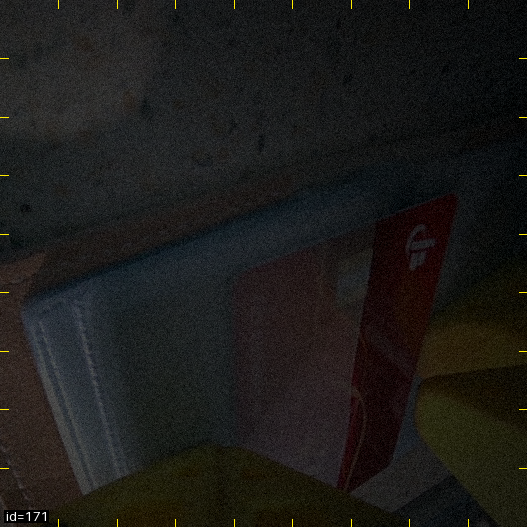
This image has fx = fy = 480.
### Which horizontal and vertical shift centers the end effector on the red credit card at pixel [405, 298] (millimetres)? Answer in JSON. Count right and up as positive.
{"right_mm": 39, "up_mm": 26}

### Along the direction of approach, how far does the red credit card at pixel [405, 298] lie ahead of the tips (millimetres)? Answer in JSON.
{"result_mm": 24}

